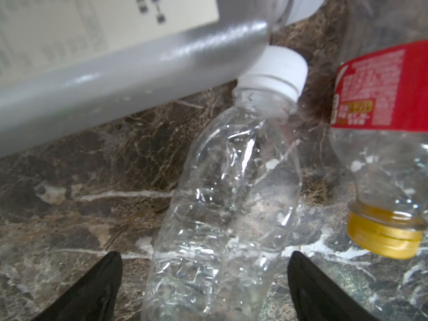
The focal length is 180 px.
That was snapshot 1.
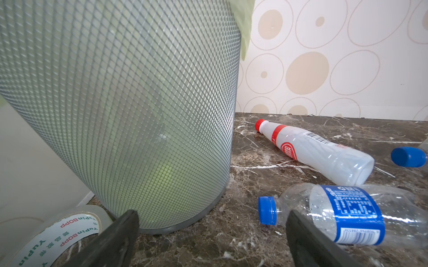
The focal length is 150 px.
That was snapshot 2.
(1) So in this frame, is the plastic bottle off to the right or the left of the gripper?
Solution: right
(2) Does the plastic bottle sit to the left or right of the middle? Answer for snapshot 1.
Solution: right
